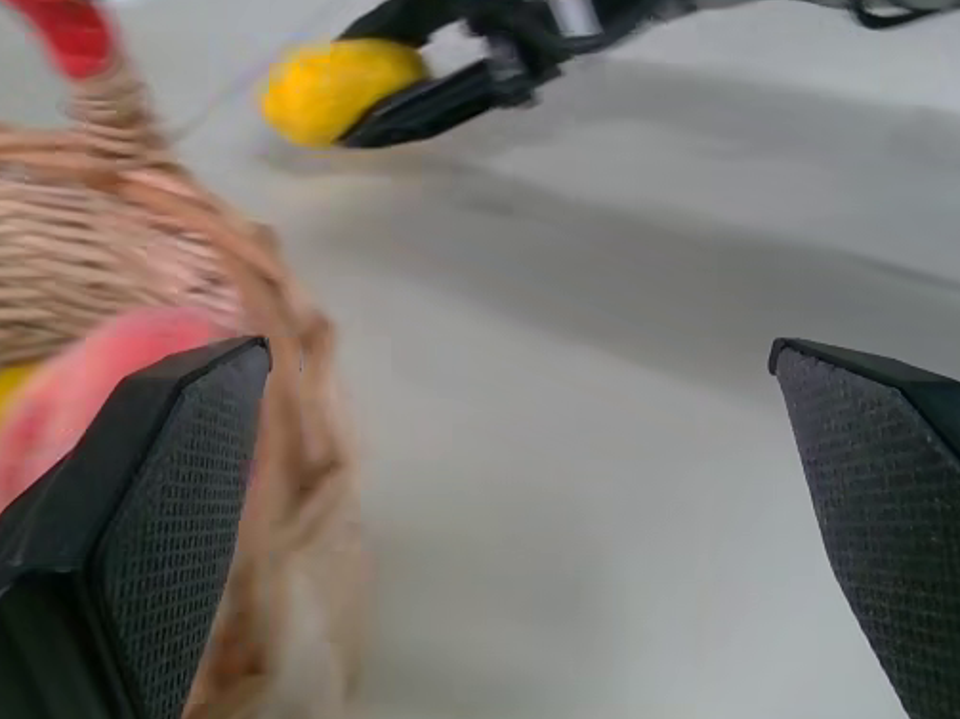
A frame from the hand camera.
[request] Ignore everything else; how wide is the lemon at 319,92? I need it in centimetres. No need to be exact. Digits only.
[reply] 4
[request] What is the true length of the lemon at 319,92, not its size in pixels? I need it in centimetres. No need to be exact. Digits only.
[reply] 6
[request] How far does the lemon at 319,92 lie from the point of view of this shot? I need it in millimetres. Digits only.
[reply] 316
